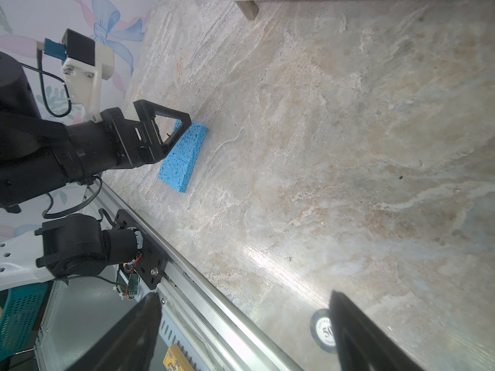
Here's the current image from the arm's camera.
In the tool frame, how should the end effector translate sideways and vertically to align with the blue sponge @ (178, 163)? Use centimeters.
11.7 centimeters to the left, 5.0 centimeters down
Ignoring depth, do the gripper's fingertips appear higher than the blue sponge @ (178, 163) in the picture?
no
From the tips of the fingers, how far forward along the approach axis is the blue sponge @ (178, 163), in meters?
0.299 meters
